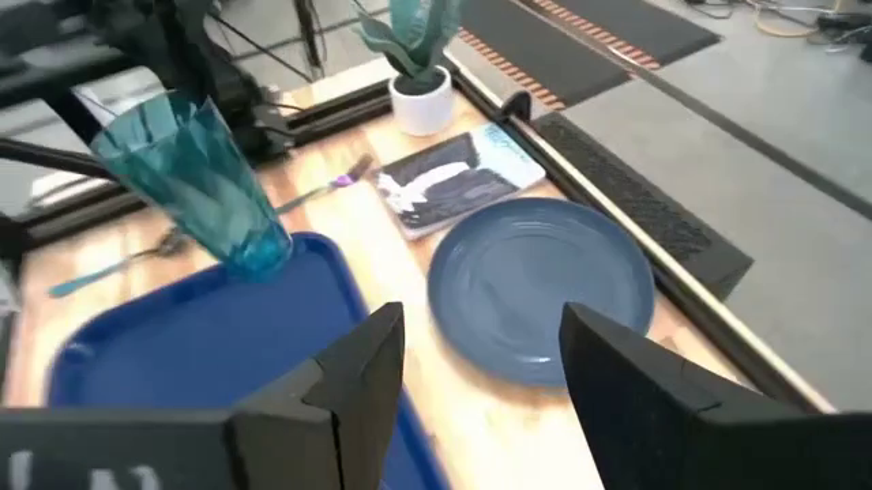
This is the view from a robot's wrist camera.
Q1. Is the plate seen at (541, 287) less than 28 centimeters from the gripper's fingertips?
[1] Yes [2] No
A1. [2] No

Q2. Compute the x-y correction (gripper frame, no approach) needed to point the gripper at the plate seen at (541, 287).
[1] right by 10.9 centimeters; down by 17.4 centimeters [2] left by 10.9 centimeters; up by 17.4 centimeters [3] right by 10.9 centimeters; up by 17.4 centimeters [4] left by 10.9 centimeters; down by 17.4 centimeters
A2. [1] right by 10.9 centimeters; down by 17.4 centimeters

